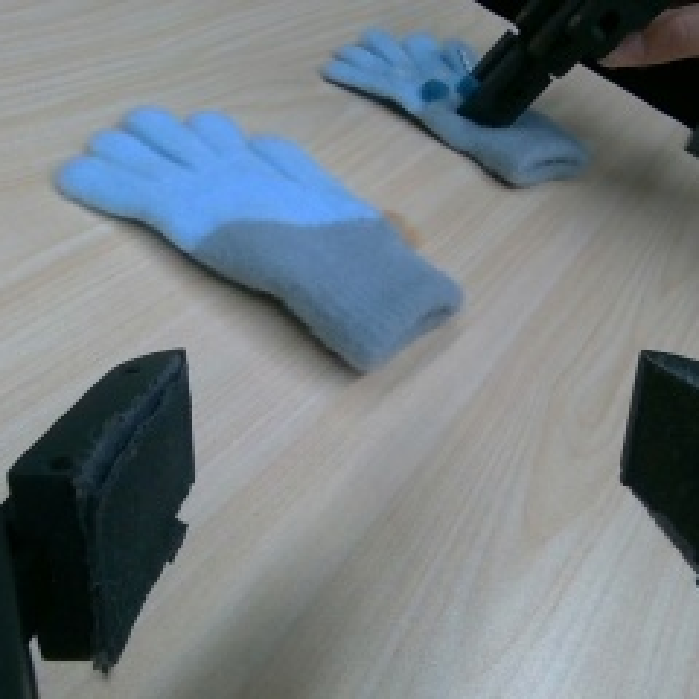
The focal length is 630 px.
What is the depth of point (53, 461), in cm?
6.6
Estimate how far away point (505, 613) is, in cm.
15.5
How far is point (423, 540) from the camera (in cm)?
16.2
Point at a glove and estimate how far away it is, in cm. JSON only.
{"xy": [234, 193], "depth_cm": 21.1}
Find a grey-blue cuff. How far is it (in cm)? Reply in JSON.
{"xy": [356, 283], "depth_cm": 18.8}
